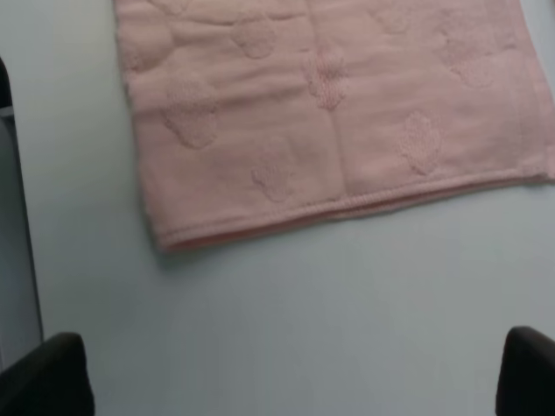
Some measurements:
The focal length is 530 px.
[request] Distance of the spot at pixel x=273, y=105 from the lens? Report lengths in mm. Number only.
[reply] 298
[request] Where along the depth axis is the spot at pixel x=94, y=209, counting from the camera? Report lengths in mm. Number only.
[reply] 294
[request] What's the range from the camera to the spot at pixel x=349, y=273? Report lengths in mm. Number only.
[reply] 292
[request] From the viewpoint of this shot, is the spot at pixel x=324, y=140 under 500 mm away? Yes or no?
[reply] Yes
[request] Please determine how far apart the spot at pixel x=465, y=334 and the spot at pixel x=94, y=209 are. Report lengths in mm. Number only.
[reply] 212
